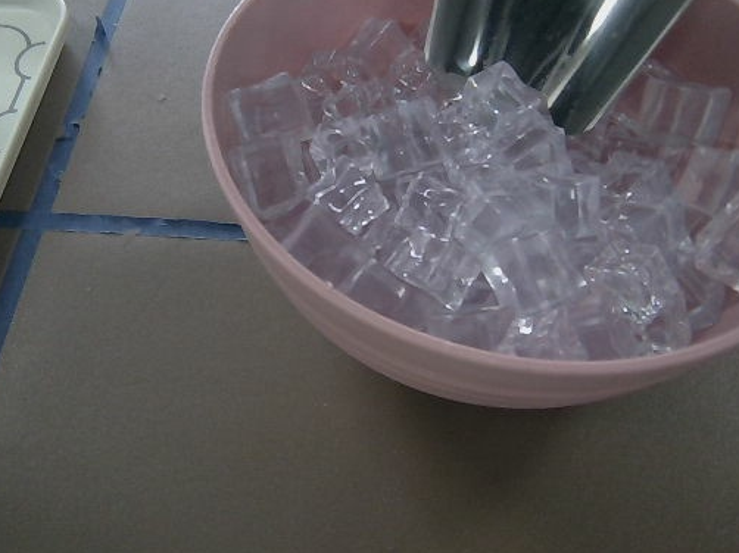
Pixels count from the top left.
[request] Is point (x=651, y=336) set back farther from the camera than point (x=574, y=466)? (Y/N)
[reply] N
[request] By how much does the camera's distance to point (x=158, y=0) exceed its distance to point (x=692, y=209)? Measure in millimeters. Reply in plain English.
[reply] By about 142 millimeters.
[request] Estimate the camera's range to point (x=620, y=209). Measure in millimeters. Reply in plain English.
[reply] I'd say 240 millimeters.
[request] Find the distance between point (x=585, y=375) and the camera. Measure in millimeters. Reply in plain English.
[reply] 171 millimeters or so.
